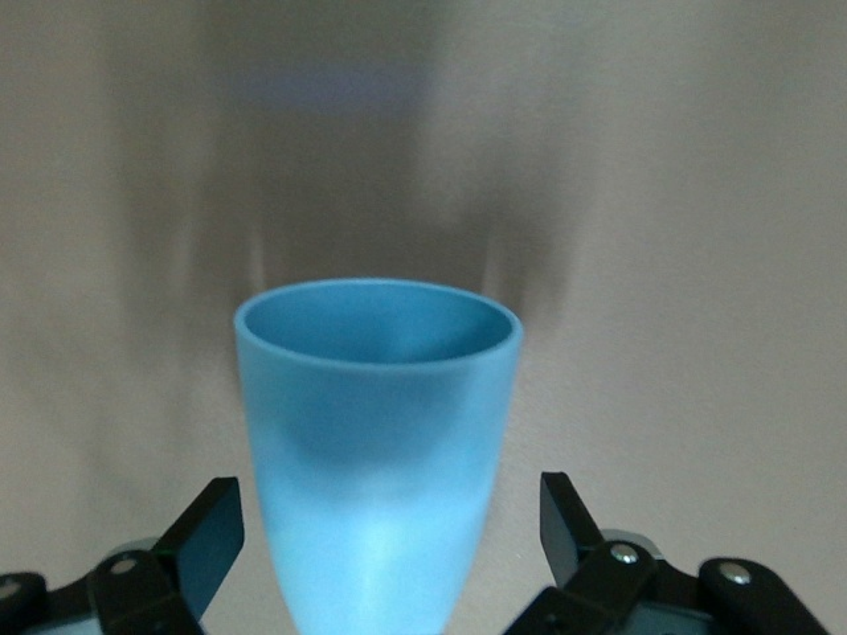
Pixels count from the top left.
Pointing the fingers straight at the light-blue cup calls for a shift of 0.0 inches left and 2.0 inches up.
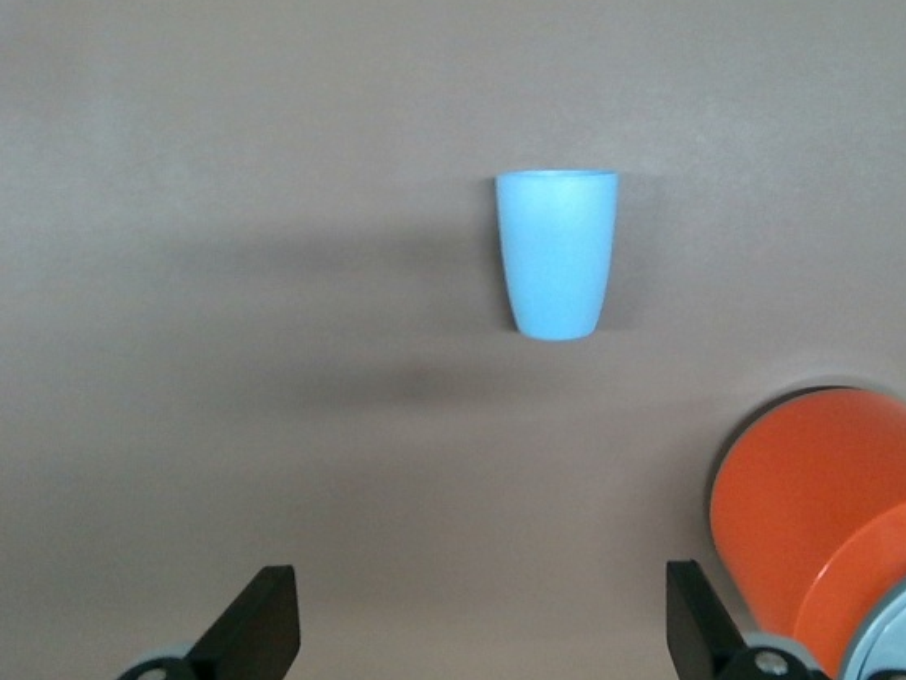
Pointing the fingers straight at the light-blue cup calls for a shift of 1.2 inches right and 4.5 inches up.
